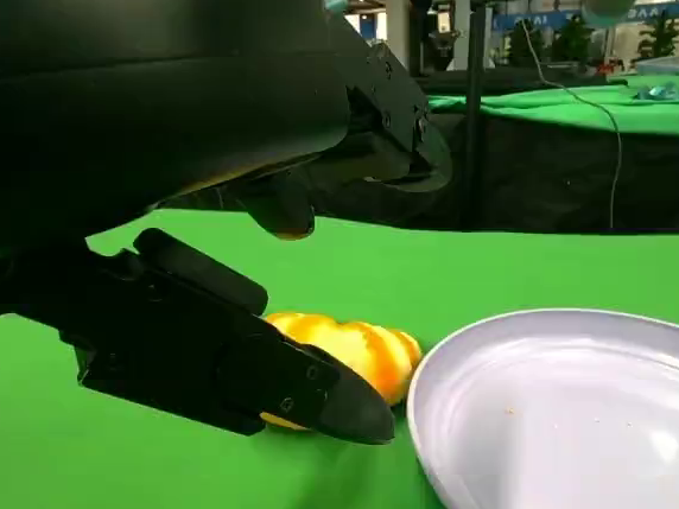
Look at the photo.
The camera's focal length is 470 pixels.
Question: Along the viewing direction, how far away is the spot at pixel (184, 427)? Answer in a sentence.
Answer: Its depth is about 249 mm.

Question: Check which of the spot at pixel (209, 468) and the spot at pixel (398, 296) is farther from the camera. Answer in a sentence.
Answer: The spot at pixel (398, 296) is deeper.

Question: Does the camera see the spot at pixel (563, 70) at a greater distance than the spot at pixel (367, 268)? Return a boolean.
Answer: true

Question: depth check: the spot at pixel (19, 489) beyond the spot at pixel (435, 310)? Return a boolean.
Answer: false

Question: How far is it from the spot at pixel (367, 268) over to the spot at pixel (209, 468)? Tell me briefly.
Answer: 243 mm or so.

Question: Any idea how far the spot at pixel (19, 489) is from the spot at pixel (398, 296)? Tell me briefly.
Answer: Looks like 261 mm.

